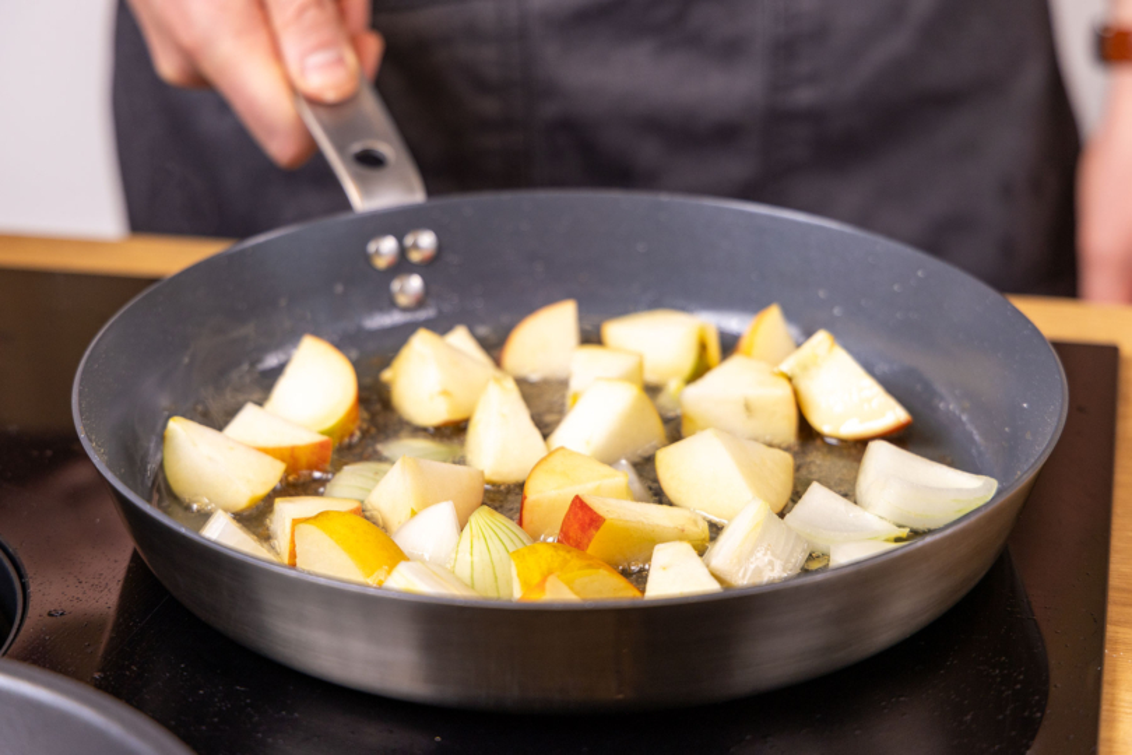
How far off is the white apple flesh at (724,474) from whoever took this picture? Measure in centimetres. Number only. 46.0
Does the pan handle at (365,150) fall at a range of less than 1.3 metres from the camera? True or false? True
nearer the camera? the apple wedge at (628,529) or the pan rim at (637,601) pan rim
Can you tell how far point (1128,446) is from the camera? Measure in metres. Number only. 0.524
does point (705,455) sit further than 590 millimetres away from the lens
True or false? False
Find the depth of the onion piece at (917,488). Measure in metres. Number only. 0.447
